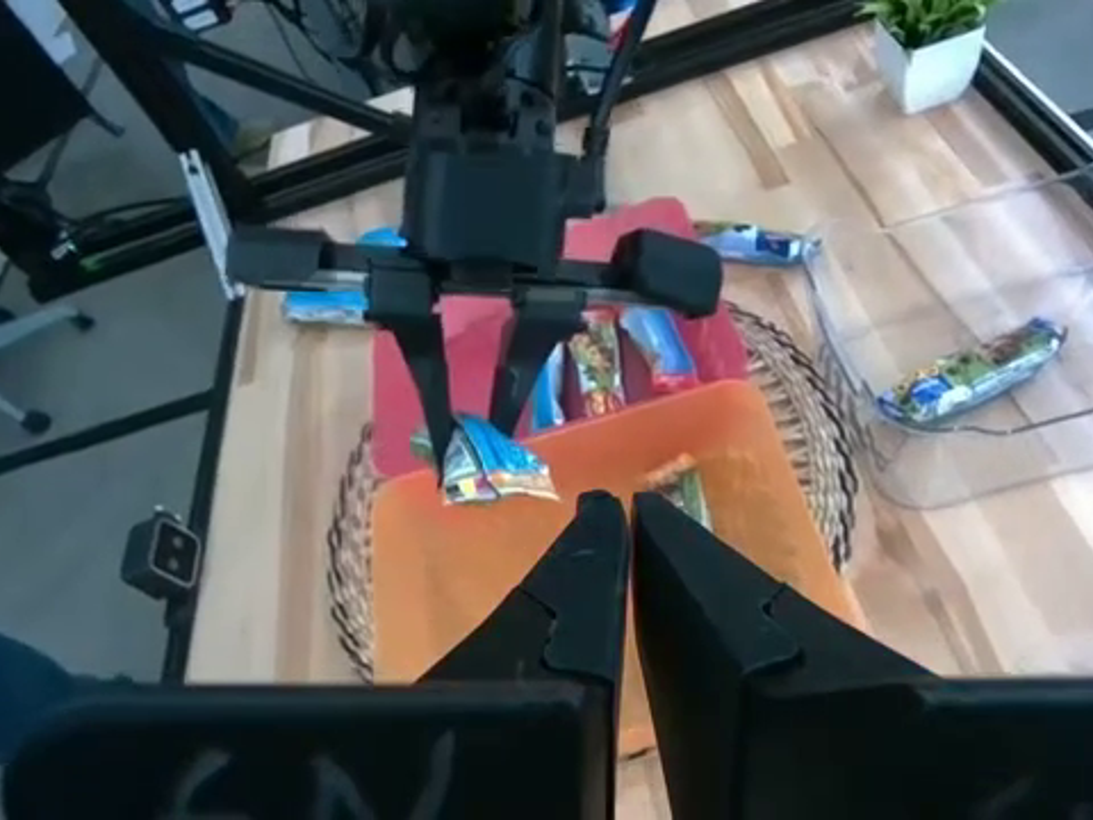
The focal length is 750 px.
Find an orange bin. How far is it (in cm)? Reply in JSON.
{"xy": [461, 566], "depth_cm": 50.7}
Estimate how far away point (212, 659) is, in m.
0.519
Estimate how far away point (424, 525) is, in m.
0.504
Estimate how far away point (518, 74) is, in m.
0.272
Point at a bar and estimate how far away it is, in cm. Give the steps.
Pixel: (495, 470)
Edges: (445, 458), (540, 458)
Size in pixels = 540 − 445 = 95 px
Physical size ≈ 3.6 cm
Depth = focal length × physical size / size in pixels = 750 × 3.6 / 95 = 28.4 cm
